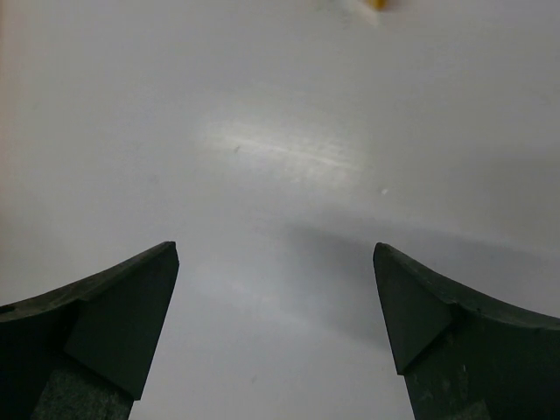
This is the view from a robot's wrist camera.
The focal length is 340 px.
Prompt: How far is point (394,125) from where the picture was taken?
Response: 22.5 cm

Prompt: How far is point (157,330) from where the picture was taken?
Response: 12.9 cm

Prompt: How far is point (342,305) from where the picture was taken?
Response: 24.4 cm

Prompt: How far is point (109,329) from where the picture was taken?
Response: 9.5 cm

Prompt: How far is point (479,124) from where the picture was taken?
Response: 21.0 cm

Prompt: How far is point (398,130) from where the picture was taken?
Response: 22.4 cm

